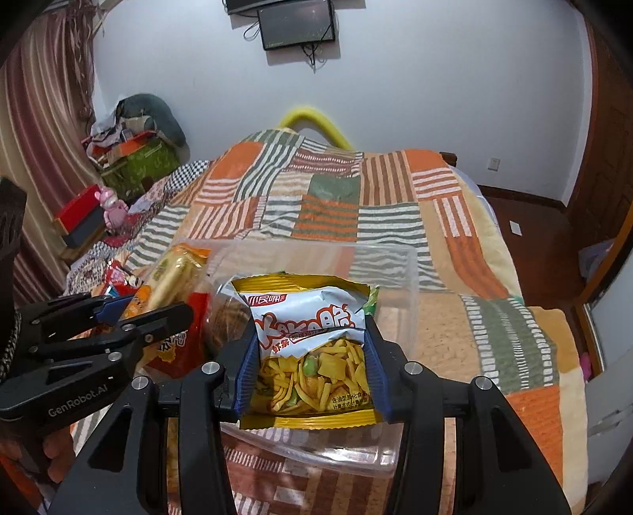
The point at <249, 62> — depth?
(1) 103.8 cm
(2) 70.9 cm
1
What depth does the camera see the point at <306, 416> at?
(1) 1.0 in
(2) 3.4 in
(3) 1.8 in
2
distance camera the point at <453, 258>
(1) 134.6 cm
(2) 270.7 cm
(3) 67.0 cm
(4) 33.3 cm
4
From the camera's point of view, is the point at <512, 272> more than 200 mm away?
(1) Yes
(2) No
1
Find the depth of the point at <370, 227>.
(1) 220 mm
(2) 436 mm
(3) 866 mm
2
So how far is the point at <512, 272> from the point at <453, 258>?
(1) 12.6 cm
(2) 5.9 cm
1
